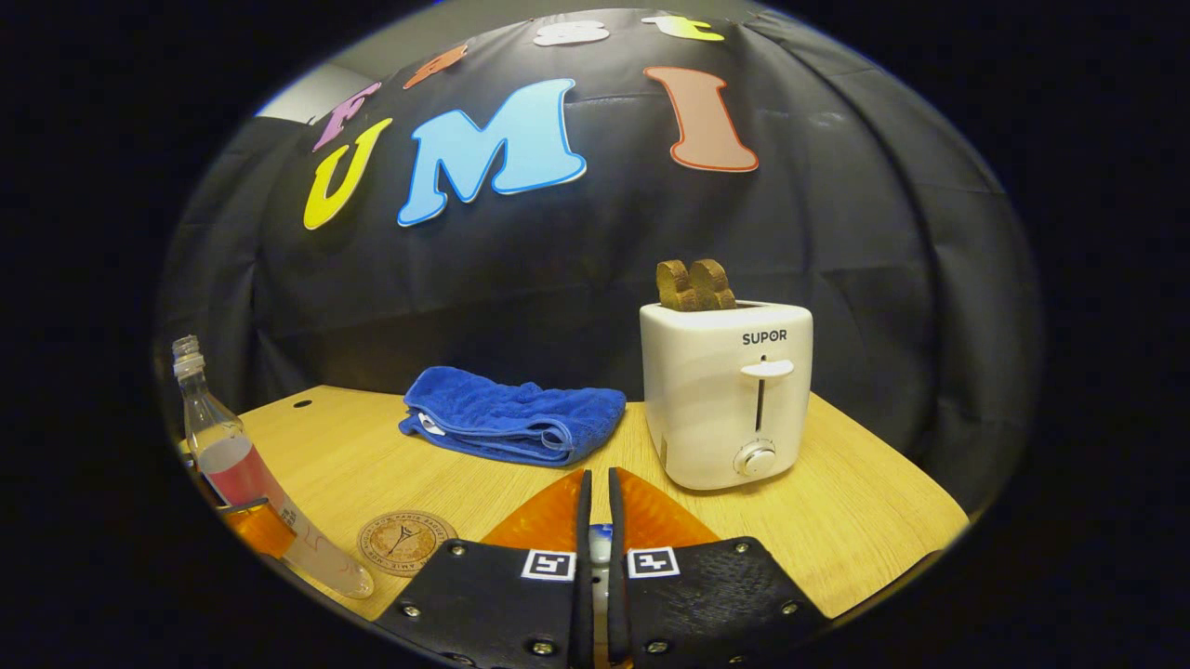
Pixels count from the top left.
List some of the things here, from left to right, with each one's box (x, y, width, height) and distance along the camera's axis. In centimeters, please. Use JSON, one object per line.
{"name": "colorful letter cutout", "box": [398, 78, 188, 149], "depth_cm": 35.9}
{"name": "blue towel", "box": [399, 366, 227, 100], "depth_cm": 37.0}
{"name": "white toaster", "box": [640, 301, 173, 189], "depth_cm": 17.9}
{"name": "toasted bread slice", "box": [655, 260, 43, 51], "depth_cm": 25.9}
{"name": "toasted bread slice", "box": [690, 258, 46, 52], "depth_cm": 25.9}

